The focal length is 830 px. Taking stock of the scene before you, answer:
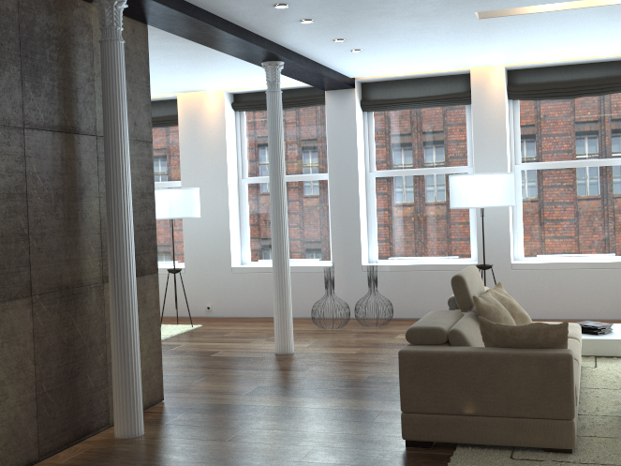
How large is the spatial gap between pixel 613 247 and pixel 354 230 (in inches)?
122

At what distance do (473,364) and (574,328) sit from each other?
2.29 m

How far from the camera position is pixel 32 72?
5.03 metres

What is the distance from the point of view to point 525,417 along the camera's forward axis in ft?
15.7

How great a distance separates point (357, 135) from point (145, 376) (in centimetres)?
510

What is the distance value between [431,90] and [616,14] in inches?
135

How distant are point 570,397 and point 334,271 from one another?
602 centimetres

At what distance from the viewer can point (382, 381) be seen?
6.86 meters

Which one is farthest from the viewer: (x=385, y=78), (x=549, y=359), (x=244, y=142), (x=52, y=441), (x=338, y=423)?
(x=244, y=142)

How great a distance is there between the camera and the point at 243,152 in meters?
11.3

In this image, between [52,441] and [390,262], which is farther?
[390,262]

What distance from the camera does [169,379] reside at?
7.28 m

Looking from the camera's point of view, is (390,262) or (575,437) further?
(390,262)

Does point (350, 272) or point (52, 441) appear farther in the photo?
point (350, 272)

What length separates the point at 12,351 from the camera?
481 centimetres

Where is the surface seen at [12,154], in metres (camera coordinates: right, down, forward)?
(-1.74, -0.46, 4.84)

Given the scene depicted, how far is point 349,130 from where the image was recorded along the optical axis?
1042 centimetres

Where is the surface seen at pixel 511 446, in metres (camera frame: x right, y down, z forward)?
(1.18, 1.25, 4.88)

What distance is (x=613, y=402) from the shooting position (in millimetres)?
5800

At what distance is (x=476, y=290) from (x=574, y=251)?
14.1 feet

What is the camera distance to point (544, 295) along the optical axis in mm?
9758

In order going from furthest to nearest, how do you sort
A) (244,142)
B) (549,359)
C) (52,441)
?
(244,142), (52,441), (549,359)

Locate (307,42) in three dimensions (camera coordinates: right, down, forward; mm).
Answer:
(-26, -1793, 7796)
